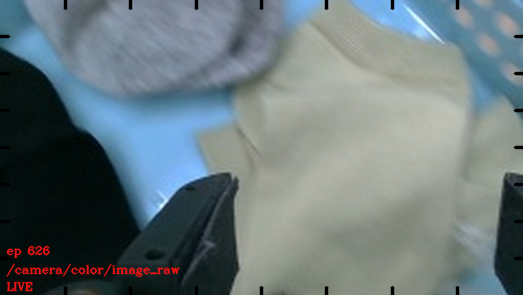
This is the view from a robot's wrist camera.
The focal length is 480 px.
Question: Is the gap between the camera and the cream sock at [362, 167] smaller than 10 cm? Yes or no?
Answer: no

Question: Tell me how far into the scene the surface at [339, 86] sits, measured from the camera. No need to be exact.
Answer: 19 cm

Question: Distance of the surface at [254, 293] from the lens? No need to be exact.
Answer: 18 cm

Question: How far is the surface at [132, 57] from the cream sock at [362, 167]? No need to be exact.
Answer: 9 cm

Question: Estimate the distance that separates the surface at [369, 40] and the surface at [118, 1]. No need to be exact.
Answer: 10 cm

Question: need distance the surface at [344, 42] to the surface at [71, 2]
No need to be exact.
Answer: 10 cm

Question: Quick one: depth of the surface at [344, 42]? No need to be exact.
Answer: 20 cm

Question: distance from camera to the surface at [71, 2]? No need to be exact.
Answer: 19 cm

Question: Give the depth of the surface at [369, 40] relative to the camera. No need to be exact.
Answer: 19 cm

